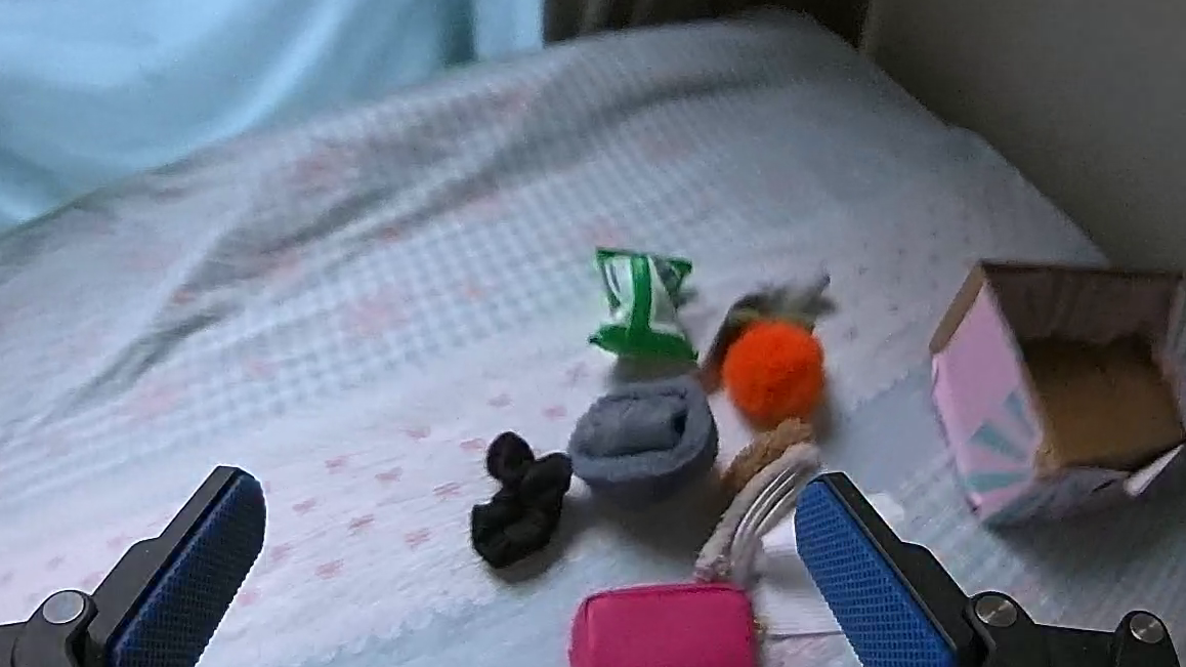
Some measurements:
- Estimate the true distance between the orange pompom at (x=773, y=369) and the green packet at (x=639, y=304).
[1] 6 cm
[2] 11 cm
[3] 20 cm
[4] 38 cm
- [2] 11 cm
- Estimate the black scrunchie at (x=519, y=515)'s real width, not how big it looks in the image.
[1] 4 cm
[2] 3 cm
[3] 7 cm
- [1] 4 cm
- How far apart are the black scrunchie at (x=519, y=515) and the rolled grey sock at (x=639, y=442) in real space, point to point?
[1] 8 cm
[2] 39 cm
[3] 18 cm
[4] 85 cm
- [1] 8 cm
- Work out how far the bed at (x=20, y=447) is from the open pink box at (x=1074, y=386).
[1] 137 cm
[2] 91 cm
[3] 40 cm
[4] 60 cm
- [2] 91 cm
